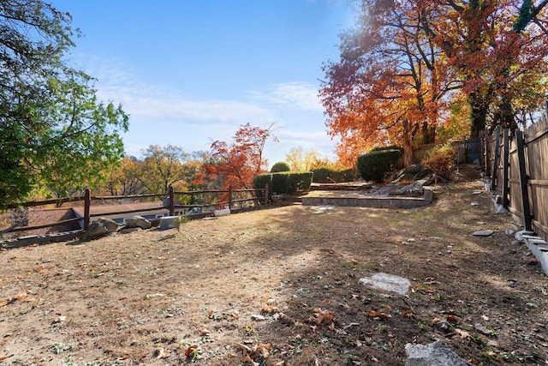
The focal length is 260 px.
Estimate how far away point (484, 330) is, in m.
2.207
